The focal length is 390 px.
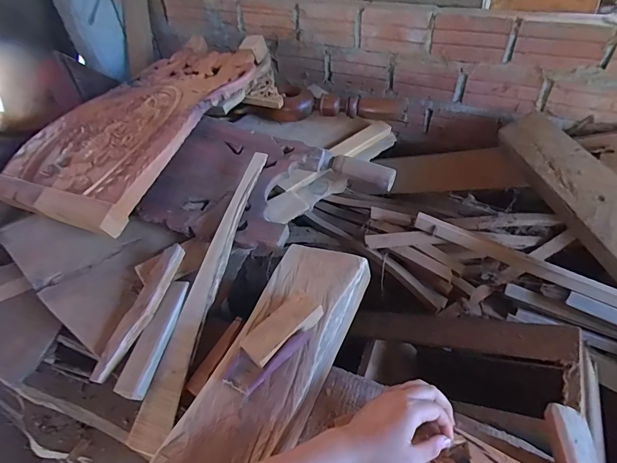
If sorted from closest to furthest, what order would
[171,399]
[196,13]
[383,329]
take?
[171,399] < [383,329] < [196,13]

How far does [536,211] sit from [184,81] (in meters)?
0.907

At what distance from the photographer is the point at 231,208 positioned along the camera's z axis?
2.210ft

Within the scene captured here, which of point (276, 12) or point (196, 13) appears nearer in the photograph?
point (276, 12)

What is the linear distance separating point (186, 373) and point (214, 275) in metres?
0.151

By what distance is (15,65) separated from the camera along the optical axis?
1.272 meters

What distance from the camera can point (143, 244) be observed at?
2.361 ft

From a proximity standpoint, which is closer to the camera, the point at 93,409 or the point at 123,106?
the point at 93,409

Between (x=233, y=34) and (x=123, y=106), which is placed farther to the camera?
(x=233, y=34)

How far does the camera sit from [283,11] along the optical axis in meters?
1.051

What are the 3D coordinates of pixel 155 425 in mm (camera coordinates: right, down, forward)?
(-211, 267, 535)

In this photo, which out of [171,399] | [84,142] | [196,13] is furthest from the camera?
[196,13]

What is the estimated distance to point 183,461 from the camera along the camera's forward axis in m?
0.444

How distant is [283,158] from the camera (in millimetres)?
772

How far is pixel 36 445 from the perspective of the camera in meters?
0.714

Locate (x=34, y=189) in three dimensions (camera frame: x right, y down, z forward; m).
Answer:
(-0.524, -0.081, 0.745)

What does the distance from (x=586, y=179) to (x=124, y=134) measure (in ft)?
2.914

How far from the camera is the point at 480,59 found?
2.937 ft

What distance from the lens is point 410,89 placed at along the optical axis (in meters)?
1.021

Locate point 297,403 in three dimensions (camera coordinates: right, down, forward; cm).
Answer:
(-1.2, 20.7, 46.3)

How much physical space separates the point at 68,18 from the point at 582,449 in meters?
1.598

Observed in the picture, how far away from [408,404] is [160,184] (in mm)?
562

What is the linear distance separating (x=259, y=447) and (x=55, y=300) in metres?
0.455
